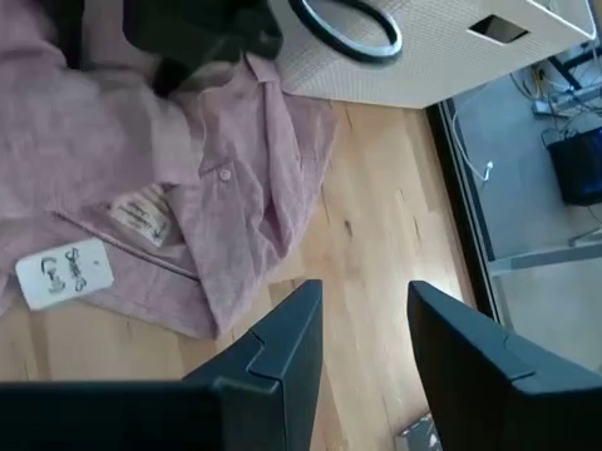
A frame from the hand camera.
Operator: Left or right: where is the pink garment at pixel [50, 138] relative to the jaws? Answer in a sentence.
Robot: Relative to the gripper, the pink garment is on the left.
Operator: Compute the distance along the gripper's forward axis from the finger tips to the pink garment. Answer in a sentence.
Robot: Depth-wise, along the approach, the pink garment lies in front of the fingers by 153 millimeters.
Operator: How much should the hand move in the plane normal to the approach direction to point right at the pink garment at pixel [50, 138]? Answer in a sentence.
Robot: Aligning the claw with the pink garment at pixel [50, 138] in the end effector's frame takes 180 millimeters to the left and 20 millimeters up.
